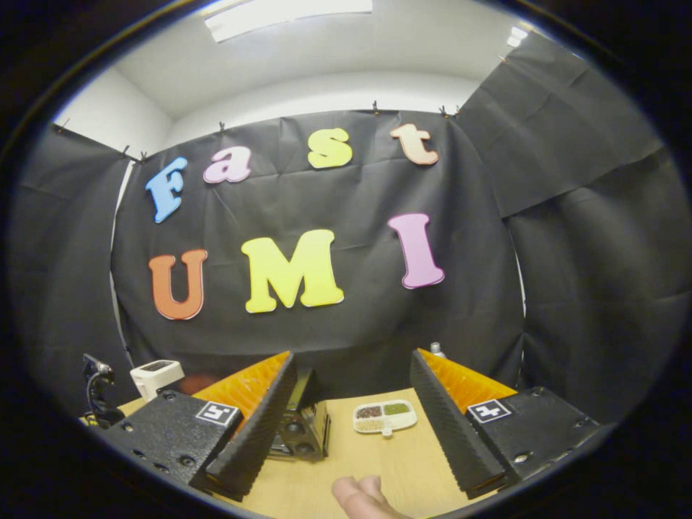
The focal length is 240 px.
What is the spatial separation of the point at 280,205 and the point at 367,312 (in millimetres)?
538

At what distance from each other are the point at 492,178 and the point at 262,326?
3.734 feet

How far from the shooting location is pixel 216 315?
0.733 meters

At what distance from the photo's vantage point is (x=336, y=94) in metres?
1.055

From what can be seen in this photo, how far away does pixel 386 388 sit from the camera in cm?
69.8

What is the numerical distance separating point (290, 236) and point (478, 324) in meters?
0.793

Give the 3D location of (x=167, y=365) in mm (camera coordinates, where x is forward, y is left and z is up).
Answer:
(592, 681, -447)

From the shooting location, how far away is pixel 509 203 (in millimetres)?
734

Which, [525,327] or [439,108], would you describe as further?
[439,108]

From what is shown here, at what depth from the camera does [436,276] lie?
0.770m

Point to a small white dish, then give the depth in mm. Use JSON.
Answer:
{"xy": [385, 417], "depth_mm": 451}

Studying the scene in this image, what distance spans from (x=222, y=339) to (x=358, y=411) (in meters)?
0.547

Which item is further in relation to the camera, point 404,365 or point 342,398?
point 404,365

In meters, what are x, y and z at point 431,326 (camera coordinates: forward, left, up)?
(0.746, -0.300, -0.265)

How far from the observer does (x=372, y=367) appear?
71.4cm

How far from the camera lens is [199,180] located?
32.06 inches

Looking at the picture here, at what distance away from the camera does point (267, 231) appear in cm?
80.2

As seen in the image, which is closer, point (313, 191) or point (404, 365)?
point (404, 365)
